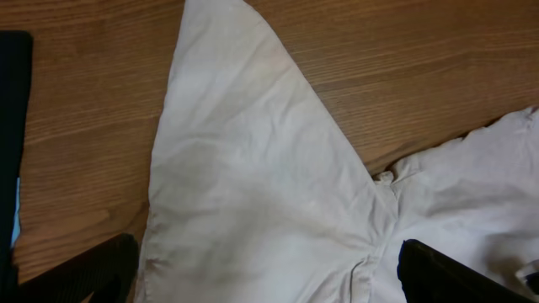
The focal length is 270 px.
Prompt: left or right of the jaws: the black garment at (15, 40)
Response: left

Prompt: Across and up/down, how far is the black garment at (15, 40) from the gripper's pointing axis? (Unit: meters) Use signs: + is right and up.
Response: (-0.267, 0.052)

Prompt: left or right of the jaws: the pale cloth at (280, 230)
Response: right

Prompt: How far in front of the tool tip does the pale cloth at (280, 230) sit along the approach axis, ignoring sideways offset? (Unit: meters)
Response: 0.168

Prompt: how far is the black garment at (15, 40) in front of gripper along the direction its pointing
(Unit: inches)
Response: 9.3

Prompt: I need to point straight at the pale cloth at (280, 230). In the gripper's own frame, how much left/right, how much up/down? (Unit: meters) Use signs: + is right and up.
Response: (0.011, -0.144)

